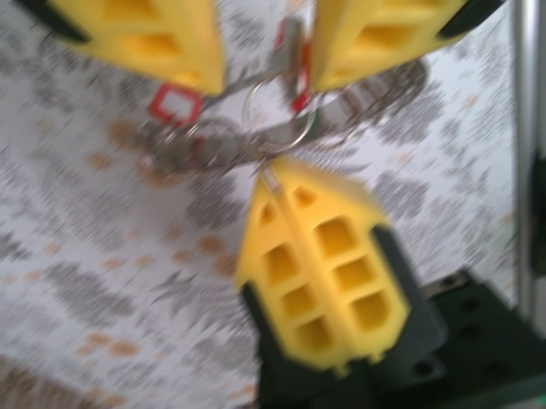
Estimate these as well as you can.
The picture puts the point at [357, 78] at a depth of 8.0 cm.
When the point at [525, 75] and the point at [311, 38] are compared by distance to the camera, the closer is the point at [311, 38].
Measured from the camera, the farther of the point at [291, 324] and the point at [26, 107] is the point at [26, 107].
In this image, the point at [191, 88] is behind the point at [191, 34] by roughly 2.3 cm.
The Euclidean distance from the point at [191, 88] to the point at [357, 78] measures 4.1 cm.
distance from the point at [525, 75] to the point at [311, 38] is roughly 28.4 cm
